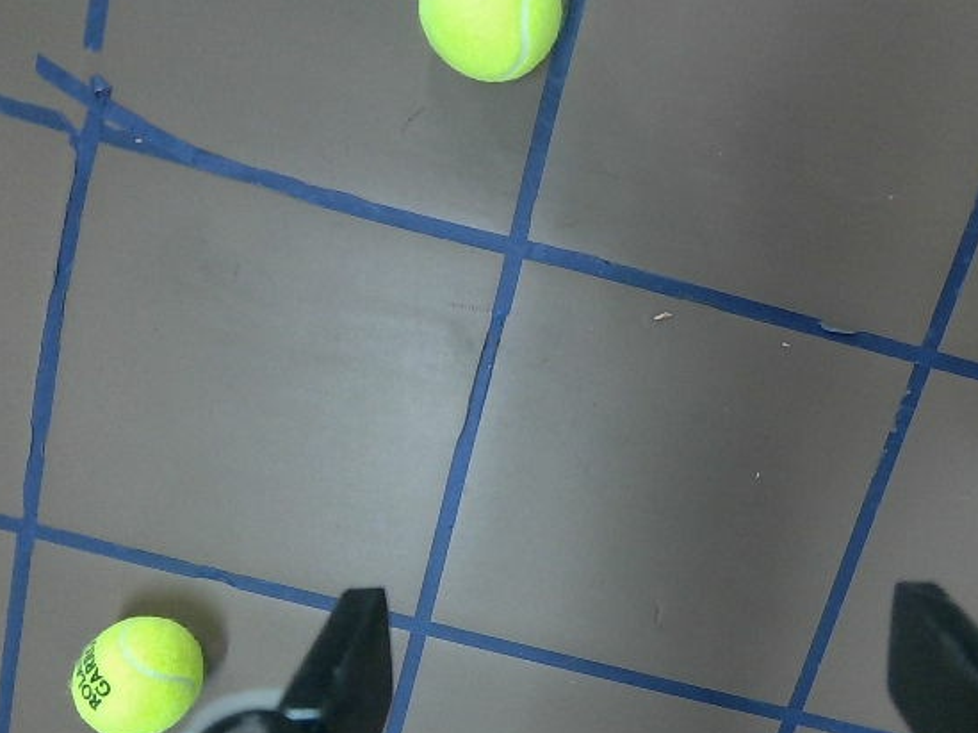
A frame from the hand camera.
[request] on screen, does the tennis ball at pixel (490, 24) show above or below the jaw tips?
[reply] above
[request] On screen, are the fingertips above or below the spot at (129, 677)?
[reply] above
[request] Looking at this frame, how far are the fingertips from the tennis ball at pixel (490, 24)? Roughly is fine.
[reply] 31cm
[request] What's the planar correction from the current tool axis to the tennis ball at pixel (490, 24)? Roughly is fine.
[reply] left 6cm, then up 16cm
